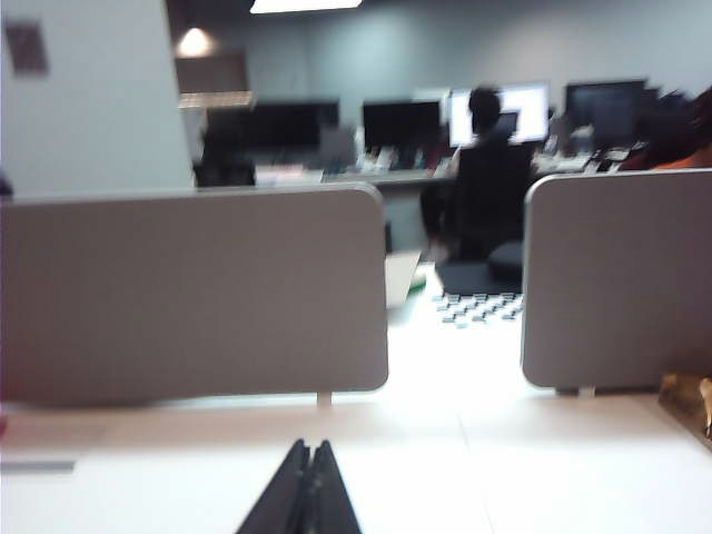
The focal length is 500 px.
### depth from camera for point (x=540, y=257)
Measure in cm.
About 70.6 centimeters.

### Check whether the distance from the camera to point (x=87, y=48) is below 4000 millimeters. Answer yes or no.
Yes.

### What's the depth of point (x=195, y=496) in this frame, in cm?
About 60.6 centimeters.

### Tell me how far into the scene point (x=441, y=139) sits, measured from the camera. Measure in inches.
About 150.6 inches.

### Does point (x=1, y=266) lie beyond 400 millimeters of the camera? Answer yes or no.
Yes.

